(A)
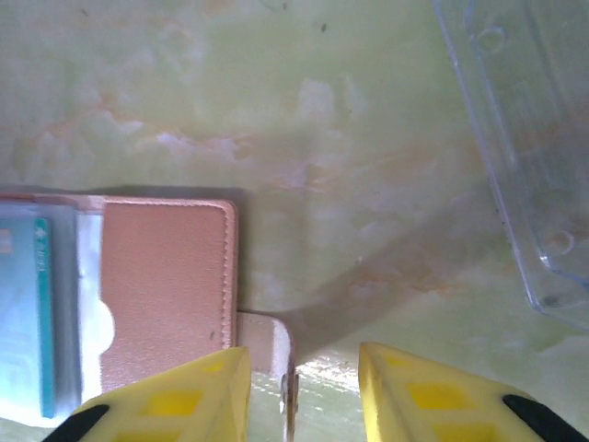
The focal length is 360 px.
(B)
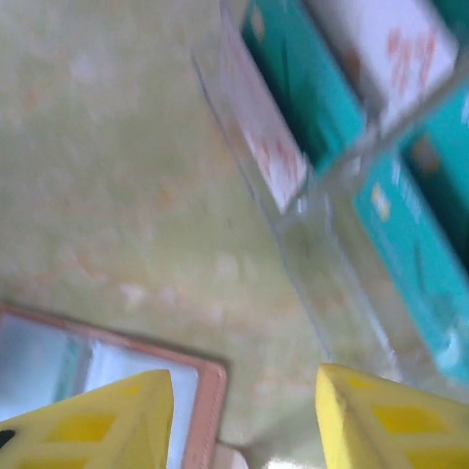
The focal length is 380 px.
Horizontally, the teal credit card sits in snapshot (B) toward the right.
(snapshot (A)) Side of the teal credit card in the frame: left.
